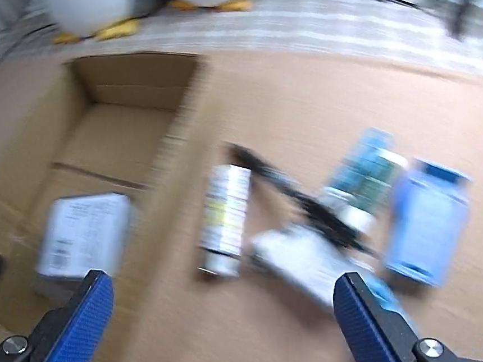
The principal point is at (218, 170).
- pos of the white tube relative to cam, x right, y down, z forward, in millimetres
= 2, 26, 240
